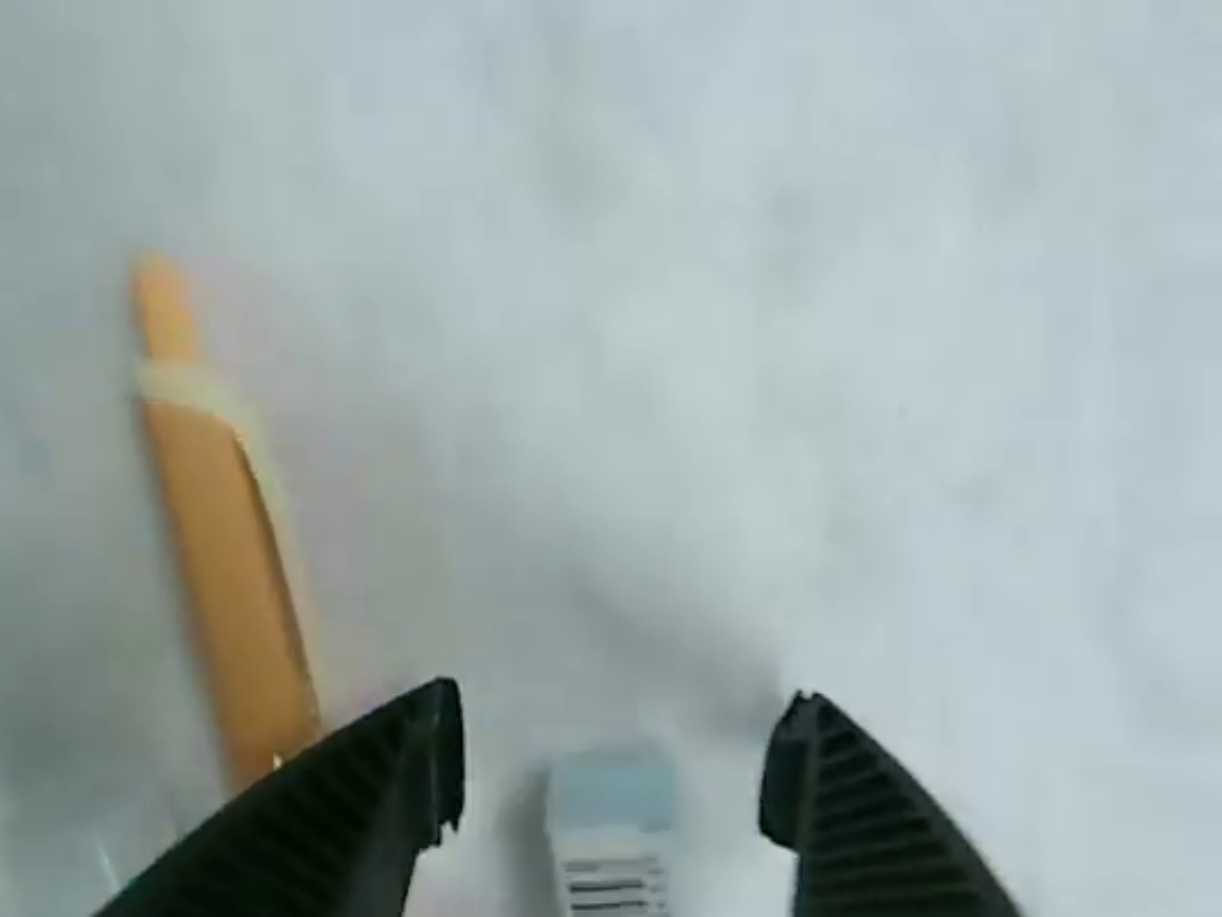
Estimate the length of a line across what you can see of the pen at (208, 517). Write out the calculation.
True span ≈ 1.5 cm
Endpoints: (166, 528), (279, 501)
Span in the image = sqrt((279 - 166)^2 + (528 - 501)^2) = 116 px
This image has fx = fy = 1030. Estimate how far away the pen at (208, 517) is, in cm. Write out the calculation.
Distance = focal length * true span / span in the image = 1030 * 1.5 / 116 = 13.3 cm
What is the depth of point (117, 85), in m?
0.115
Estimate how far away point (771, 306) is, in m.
0.118
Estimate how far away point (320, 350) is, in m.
0.123
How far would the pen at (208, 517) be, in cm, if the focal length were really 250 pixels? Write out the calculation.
Distance = focal length * true span / span in the image = 250 * 1.5 / 116 = 3.2 cm
